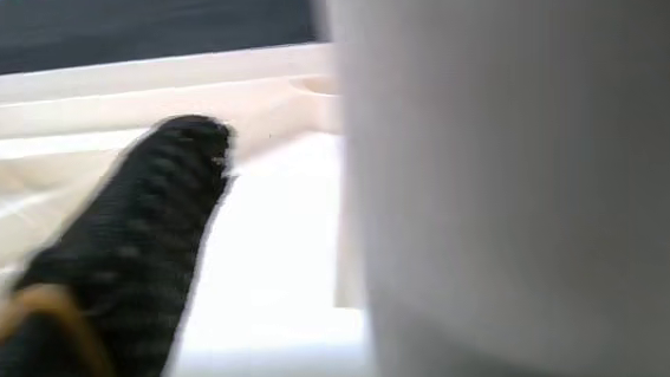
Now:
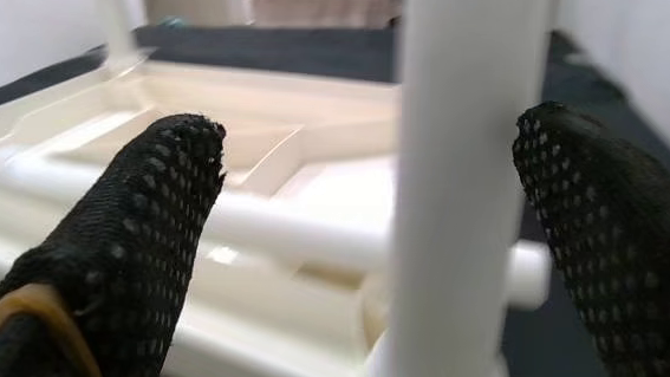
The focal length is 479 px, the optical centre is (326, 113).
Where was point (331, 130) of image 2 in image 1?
hidden
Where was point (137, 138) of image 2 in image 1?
on the gripper
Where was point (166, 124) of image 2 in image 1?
on the gripper
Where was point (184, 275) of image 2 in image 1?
on the gripper
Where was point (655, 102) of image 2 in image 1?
hidden
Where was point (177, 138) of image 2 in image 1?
on the gripper
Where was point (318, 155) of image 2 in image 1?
hidden
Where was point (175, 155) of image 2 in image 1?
on the gripper
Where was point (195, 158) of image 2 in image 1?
on the gripper
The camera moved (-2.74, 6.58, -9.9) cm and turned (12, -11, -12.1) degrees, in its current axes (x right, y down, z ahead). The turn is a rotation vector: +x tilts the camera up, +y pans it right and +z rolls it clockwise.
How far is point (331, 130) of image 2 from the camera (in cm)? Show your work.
In image 1: hidden, so can't triangulate
Depth by eye ≈ 40.4 cm
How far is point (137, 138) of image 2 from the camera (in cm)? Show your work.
In image 1: it moves with the camera, so can't triangulate
Depth by eye ≈ 8.2 cm
